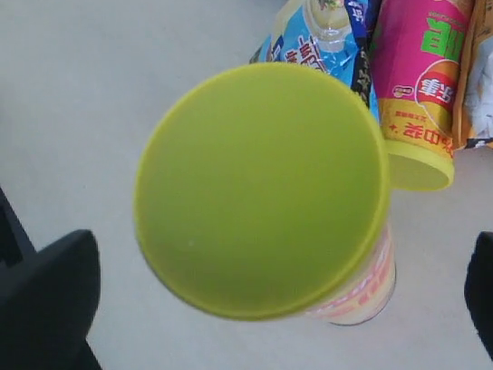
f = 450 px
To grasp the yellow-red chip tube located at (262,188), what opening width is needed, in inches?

I'd put it at 2.7 inches.

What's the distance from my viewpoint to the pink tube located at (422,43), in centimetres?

Looks like 29.0 centimetres.

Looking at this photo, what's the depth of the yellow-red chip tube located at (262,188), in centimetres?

It's about 11.4 centimetres away.

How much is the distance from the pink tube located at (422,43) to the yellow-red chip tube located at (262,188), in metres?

Estimated: 0.213 metres.

